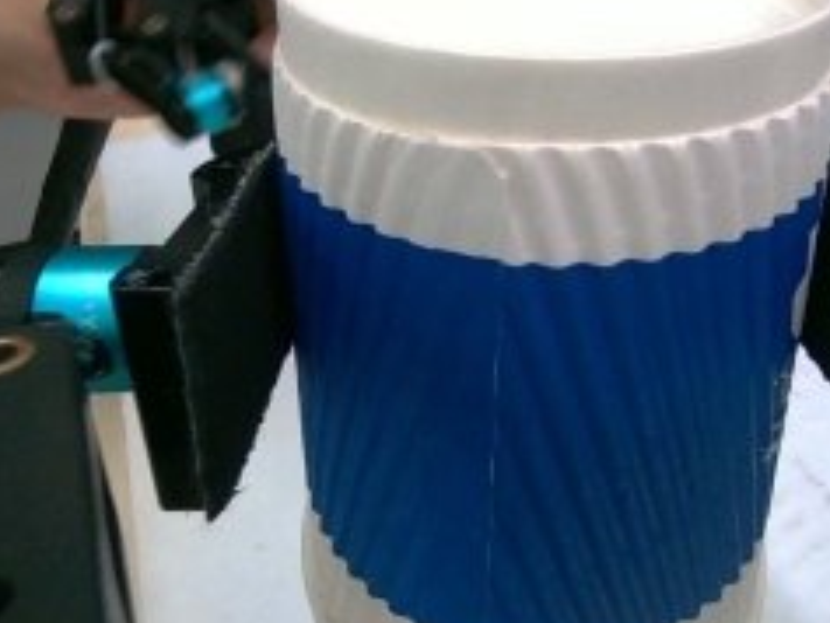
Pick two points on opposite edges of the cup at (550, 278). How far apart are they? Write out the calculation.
Physical size: about 5.8 cm
Endpoints: (292, 278), (807, 278)
Size in the image = 807 - 292 = 515 px
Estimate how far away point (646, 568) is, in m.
0.08
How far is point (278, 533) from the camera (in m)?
0.30
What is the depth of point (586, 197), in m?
0.07
